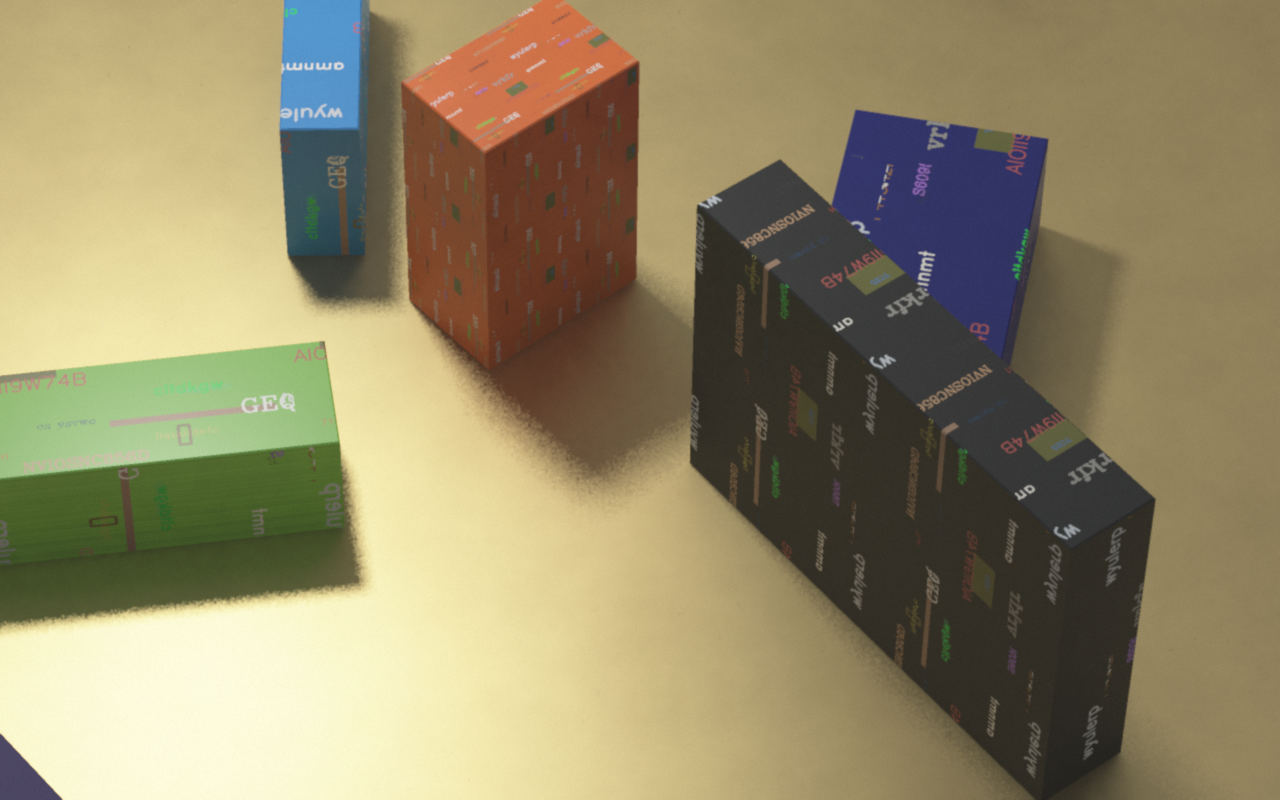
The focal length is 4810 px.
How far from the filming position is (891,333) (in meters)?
2.203

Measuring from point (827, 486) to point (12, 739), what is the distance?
0.404 meters

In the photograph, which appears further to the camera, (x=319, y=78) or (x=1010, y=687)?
(x=319, y=78)

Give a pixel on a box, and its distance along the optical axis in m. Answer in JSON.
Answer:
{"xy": [916, 479], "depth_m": 2.206}

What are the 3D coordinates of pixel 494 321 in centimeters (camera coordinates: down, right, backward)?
(-3.9, -7.3, -241.2)

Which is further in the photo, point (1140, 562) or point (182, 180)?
point (182, 180)

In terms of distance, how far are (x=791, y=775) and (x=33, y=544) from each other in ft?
1.273

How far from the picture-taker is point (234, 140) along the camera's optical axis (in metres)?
2.543

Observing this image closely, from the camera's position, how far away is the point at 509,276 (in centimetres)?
239.7

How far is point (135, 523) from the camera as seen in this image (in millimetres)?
2338

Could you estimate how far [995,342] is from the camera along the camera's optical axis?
2364mm

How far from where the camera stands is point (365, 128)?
2517 millimetres

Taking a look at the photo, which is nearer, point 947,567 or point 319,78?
point 947,567

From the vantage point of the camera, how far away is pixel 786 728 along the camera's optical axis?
2.285 metres

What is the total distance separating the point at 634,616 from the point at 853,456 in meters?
0.153

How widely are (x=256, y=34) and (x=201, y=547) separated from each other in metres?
0.362

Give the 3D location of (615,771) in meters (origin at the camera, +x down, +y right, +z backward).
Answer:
(0.175, -0.012, -2.267)

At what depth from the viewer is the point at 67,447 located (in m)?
2.313
